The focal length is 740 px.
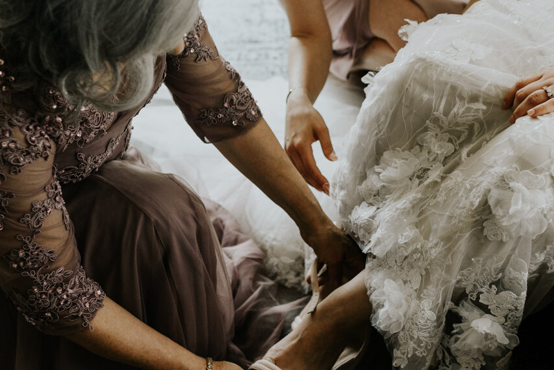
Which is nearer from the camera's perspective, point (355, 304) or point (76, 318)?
point (76, 318)

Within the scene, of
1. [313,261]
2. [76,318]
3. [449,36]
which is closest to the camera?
[76,318]

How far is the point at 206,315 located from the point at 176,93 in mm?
410

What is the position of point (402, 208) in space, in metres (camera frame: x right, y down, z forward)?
(0.21, 0.04, 1.21)

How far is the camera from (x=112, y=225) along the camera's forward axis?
4.24 feet

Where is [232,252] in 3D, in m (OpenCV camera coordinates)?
(-0.10, 0.15, 1.66)

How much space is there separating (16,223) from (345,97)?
1161mm

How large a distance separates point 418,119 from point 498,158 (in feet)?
0.62

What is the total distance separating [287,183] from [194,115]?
0.23m

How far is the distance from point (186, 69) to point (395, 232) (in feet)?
1.46

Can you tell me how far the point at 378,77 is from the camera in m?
1.31

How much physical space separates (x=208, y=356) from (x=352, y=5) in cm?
100

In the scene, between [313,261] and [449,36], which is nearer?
[449,36]

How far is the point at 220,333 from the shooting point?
1416 millimetres

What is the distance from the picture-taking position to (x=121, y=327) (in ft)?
3.88

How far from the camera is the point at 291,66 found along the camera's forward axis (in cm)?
169

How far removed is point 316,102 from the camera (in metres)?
2.02

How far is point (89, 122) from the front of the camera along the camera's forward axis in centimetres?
113

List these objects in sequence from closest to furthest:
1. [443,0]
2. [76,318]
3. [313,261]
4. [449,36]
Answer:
[76,318]
[449,36]
[313,261]
[443,0]

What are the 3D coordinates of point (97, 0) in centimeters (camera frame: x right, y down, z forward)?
(-20, -21, 85)

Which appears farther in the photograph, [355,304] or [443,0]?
[443,0]

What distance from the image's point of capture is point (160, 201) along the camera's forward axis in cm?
132

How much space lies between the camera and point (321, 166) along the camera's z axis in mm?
1806
